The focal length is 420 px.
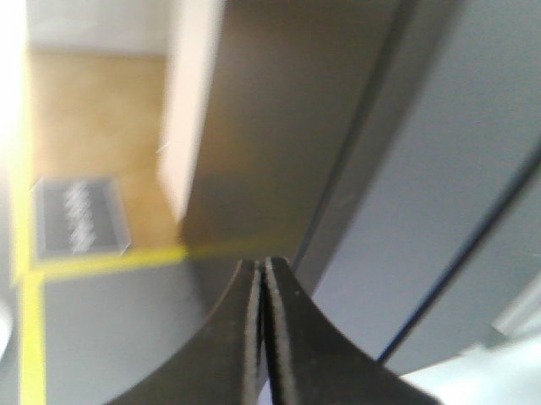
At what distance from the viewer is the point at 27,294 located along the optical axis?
4.142 ft

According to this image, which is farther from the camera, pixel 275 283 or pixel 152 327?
pixel 152 327

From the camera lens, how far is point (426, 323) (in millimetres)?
1141

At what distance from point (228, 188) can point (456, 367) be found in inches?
40.33

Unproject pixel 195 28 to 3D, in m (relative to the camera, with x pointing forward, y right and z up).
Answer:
(1.340, -0.209, 0.502)

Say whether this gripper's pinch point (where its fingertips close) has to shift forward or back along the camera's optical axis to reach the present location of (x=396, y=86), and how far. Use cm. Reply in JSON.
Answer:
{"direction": "forward", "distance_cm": 46.5}

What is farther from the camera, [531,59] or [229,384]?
[531,59]

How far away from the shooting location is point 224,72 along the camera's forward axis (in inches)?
42.48

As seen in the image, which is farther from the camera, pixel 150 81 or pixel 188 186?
pixel 150 81

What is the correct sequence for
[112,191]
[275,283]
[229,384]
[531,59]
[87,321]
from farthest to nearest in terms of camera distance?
1. [112,191]
2. [87,321]
3. [531,59]
4. [275,283]
5. [229,384]

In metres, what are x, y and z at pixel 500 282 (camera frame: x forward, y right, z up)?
(1.145, 0.654, -0.269)

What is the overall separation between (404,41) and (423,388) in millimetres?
1205

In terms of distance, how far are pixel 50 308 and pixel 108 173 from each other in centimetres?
69.2

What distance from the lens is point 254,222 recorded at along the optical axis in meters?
0.998

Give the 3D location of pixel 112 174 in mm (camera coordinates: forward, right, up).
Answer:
(1802, -642, 43)

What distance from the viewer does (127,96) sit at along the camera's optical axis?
2371mm

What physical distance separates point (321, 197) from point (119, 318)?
2.754ft

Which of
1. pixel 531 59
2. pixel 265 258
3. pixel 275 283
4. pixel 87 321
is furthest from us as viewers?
pixel 87 321

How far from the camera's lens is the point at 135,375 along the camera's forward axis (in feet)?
3.760

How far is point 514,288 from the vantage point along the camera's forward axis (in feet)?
4.032

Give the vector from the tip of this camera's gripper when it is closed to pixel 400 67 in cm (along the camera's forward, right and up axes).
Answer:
(45.6, 19.2, 19.1)

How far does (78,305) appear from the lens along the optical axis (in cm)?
127.5

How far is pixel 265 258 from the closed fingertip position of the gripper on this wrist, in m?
0.851

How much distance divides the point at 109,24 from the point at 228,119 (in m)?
2.022

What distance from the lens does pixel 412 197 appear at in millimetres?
723

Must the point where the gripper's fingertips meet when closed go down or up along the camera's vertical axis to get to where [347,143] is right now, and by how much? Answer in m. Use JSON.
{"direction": "up", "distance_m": 0.096}

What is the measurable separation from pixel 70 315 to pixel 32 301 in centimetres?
12.2
